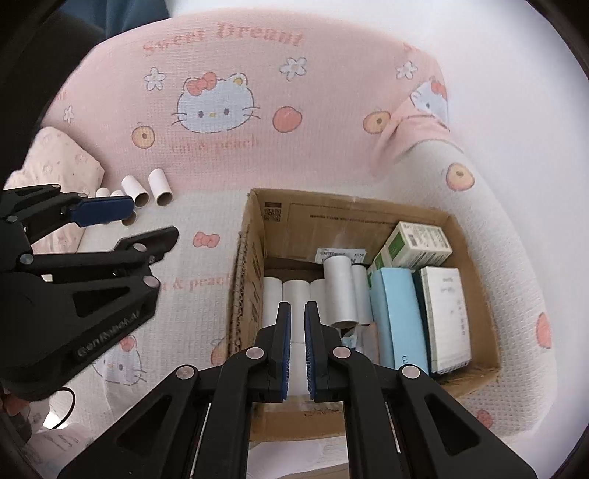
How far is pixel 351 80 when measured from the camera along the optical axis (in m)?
0.370

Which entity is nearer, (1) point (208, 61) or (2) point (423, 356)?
(2) point (423, 356)

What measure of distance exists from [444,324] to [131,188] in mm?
650

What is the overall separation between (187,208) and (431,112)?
589mm

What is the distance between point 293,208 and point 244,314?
143 mm

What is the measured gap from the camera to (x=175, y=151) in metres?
0.449

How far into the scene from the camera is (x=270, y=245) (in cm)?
32.5

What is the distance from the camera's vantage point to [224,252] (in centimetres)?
43.4

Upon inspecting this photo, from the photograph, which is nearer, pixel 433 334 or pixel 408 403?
pixel 408 403

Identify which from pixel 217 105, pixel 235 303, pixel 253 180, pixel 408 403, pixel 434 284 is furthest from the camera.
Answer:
pixel 253 180

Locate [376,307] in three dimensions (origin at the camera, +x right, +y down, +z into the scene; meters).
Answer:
(0.110, 0.079, 0.280)

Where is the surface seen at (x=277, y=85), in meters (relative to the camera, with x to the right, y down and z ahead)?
(-0.033, -0.330, 0.375)

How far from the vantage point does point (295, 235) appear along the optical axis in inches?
12.15

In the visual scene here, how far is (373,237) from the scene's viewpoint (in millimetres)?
314

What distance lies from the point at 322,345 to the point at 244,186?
0.509 meters

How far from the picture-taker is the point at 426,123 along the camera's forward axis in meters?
0.334

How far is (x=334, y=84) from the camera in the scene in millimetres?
377
